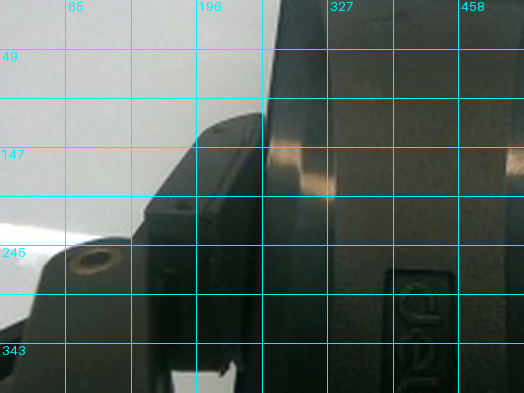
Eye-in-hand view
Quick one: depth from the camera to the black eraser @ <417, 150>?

3.2 inches.

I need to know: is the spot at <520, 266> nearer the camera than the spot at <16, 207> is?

Yes.

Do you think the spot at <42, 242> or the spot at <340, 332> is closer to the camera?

The spot at <340, 332>.

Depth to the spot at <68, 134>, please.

8.0 inches.

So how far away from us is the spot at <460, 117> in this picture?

3.2 inches.

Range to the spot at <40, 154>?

8.0 inches.

